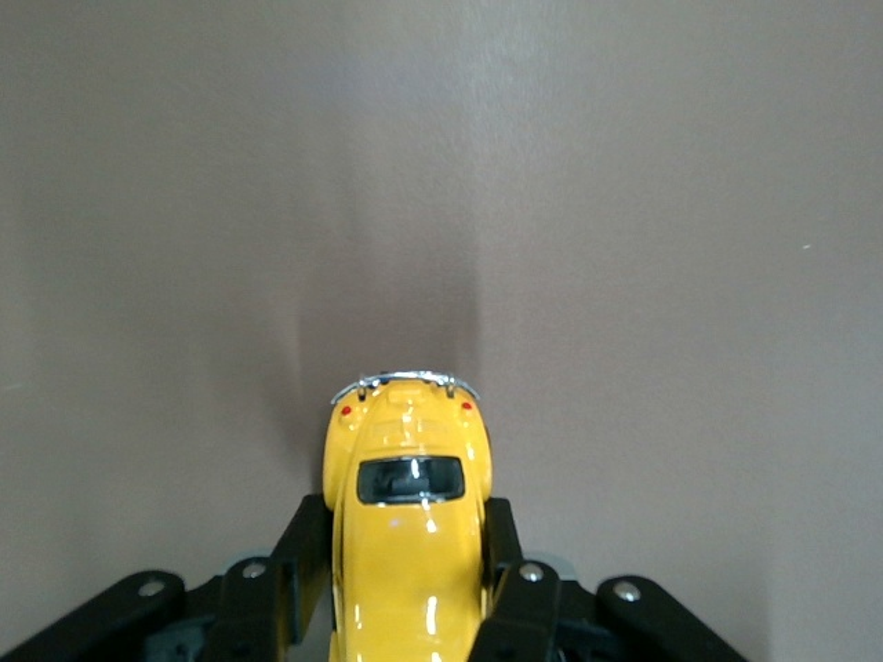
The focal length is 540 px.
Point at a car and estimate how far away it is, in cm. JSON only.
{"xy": [406, 468], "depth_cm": 14.0}
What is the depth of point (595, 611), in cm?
10.8
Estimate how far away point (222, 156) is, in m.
0.172
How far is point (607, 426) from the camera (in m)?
0.196
